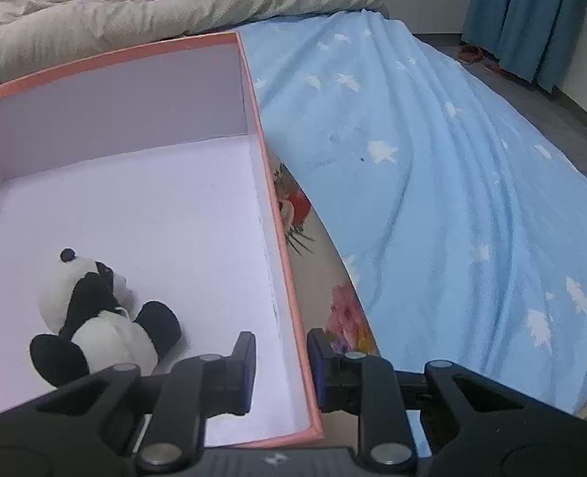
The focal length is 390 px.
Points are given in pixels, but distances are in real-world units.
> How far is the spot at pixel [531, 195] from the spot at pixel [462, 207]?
9.9 cm
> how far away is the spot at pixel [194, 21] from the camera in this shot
57.1 cm
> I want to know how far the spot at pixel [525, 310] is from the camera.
24.8 cm
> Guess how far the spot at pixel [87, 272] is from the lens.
22.2 cm
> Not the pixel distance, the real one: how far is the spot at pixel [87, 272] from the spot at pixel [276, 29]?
55.0 cm
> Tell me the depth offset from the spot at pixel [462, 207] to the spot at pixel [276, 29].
28.2 cm
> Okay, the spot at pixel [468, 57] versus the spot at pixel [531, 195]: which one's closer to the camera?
the spot at pixel [531, 195]
